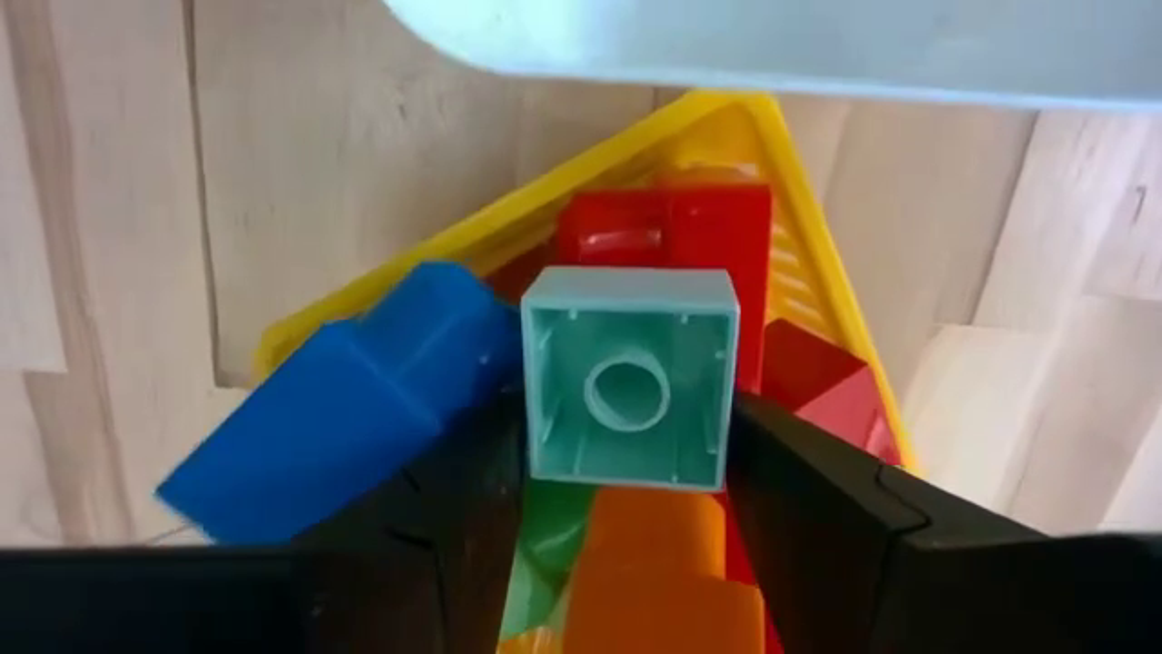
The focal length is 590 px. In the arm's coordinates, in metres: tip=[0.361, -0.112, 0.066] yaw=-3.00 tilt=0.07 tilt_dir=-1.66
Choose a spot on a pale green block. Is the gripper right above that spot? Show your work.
Pale green block: at (630, 380)
Where the gripper would land: (634, 424)
Offset right in the image ≈ -0.003 m
Offset up in the image ≈ 0.015 m
Image right, in the arm's axes = (cos(yaw), sin(yaw)) = (cos(-3.00), sin(-3.00)) = (-0.990, -0.141)
Image up, in the arm's axes = (-sin(yaw), cos(yaw)) = (0.141, -0.990)
Move = offset right × image right + offset up × image up = -0.003 × (-0.990, -0.141) + 0.015 × (0.141, -0.990) = (0.005, -0.014) m
New position = tip + move = (0.361, -0.112) + (0.005, -0.014) = (0.366, -0.126) m
Distance to move = √(0.005² + (-0.014)²) = 0.015 m
Lined up (within 0.02 m)? 0.015 < 0.02, so yes
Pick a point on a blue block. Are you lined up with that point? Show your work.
Blue block: at (336, 427)
Where the gripper would land: (634, 424)
Offset right in the image ≈ -0.047 m
Offset up in the image ≈ 0.009 m
Image right, in the arm's axes = (cos(yaw), sin(yaw)) = (cos(-3.00), sin(-3.00)) = (-0.990, -0.141)
Image up, in the arm's axes = (-sin(yaw), cos(yaw)) = (0.141, -0.990)
Move = offset right × image right + offset up × image up = -0.047 × (-0.990, -0.141) + 0.009 × (0.141, -0.990) = (0.048, -0.002) m
New position = tip + move = (0.361, -0.112) + (0.048, -0.002) = (0.409, -0.114) m
Distance to move = √(0.048² + (-0.002)²) = 0.048 m
Lined up (within 0.02 m)? 0.048 ≥ 0.02, so no
